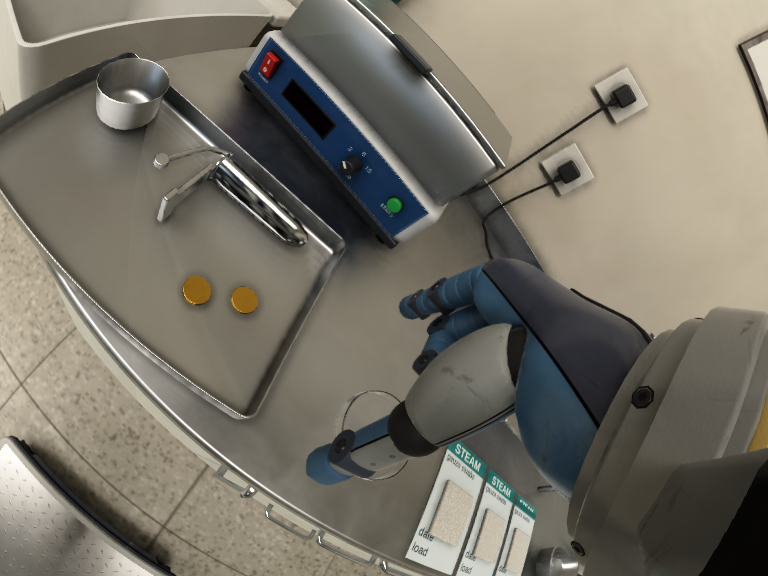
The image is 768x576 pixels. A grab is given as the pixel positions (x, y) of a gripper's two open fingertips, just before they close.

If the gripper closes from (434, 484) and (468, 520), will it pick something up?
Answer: Yes

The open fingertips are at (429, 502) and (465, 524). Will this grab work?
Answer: Yes

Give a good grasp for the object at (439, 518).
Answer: [[443, 550], [458, 482]]

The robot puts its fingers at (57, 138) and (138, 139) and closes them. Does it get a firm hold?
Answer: No

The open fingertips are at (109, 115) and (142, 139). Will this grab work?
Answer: No

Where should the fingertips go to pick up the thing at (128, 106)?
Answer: [[85, 121], [164, 124]]

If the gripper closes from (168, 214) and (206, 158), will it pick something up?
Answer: No

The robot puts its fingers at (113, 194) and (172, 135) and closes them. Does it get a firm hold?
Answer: No

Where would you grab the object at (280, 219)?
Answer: [[155, 223], [208, 159]]

